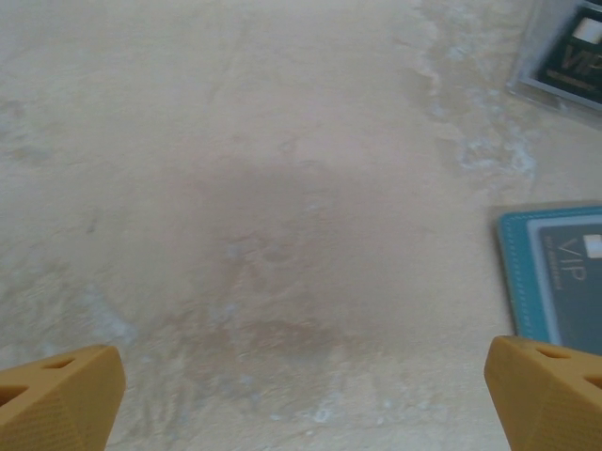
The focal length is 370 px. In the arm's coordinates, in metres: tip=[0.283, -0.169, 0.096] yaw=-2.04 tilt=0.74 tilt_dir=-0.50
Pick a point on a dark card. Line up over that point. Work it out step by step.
Dark card: pixel (576, 58)
Where the gripper would land: (293, 344)
Offset right in the picture ≈ 0.141 m
Offset up in the picture ≈ 0.139 m
Picture right, in the arm's axes = (cos(yaw), sin(yaw)) = (cos(-2.04), sin(-2.04)) = (-0.452, -0.892)
Picture up, in the arm's axes = (-sin(yaw), cos(yaw)) = (0.892, -0.452)
Move = offset right × picture right + offset up × picture up = 0.141 × (-0.452, -0.892) + 0.139 × (0.892, -0.452) = (0.060, -0.189) m
Target = tip + move = (0.283, -0.169) + (0.060, -0.189) = (0.343, -0.358) m
Distance to move = √(0.060² + (-0.189)²) = 0.198 m
Already lined up (within 0.02 m)? 0.198 ≥ 0.02, so no
